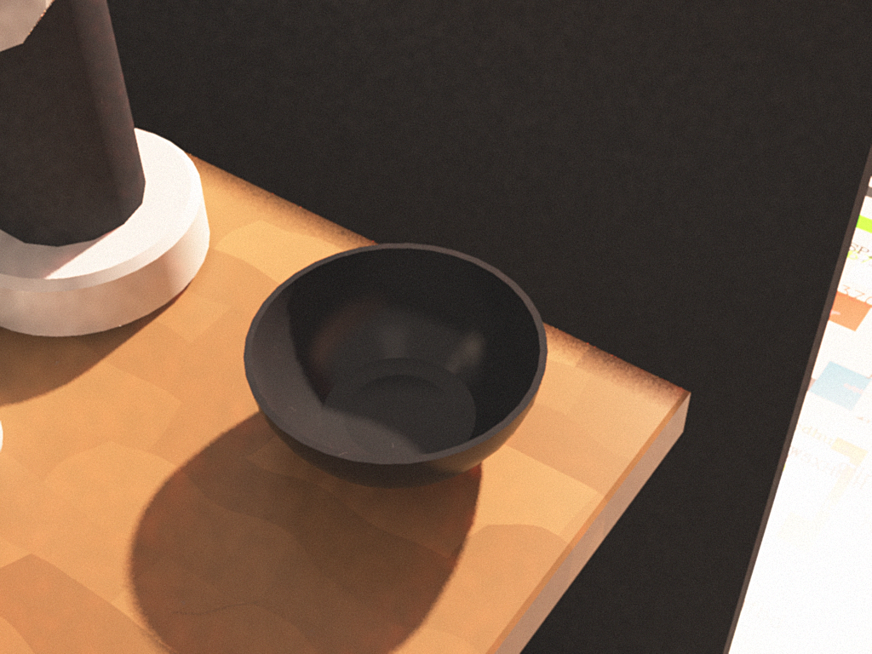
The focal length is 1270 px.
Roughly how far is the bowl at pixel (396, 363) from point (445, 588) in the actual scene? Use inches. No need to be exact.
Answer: ~4 in
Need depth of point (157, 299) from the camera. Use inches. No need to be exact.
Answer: ~22 in
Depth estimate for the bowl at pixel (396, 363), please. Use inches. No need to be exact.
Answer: ~22 in
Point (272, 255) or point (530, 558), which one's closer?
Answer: point (530, 558)
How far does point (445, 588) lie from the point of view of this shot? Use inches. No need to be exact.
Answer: ~19 in
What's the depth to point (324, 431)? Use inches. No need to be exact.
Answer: ~20 in
